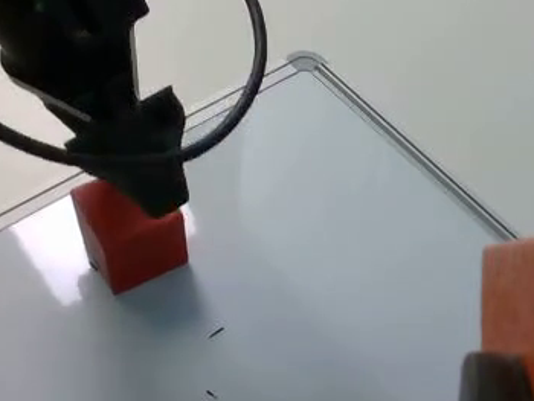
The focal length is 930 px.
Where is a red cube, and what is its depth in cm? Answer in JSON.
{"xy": [131, 237], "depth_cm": 53.2}
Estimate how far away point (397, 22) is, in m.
0.75
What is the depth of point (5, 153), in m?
0.62
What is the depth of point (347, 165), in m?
0.65
